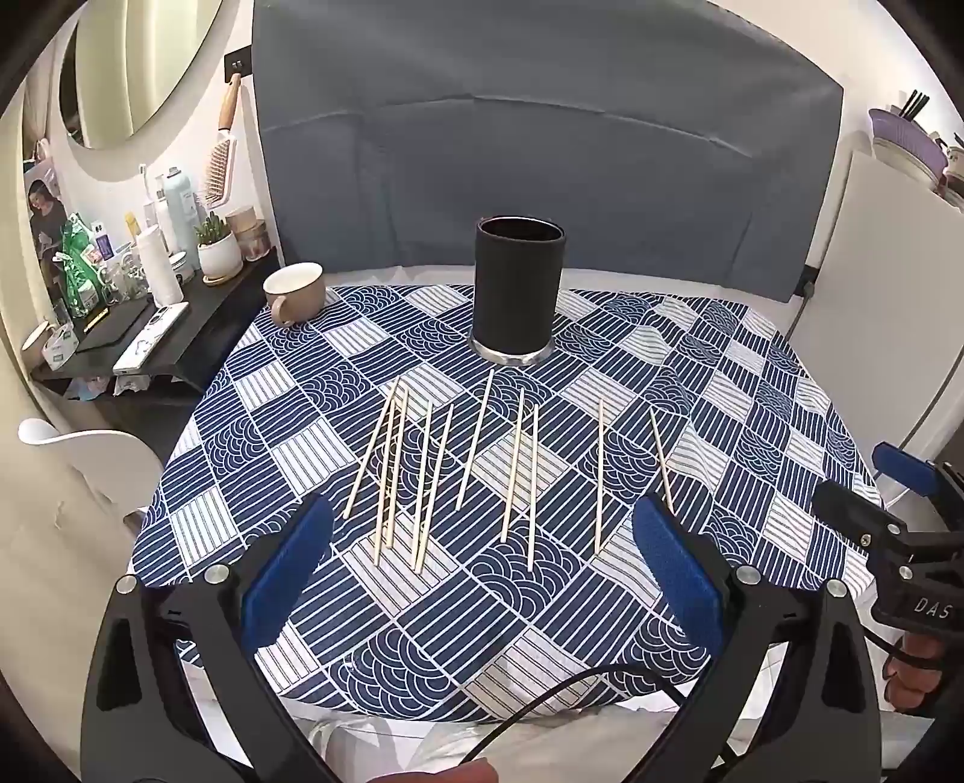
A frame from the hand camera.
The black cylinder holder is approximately 0.10 m in width.
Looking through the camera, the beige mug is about 0.48 m away.
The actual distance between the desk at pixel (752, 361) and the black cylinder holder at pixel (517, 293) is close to 0.44 m.
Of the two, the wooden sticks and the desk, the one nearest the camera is the wooden sticks.
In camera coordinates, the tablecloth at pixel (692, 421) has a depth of 0.41 m.
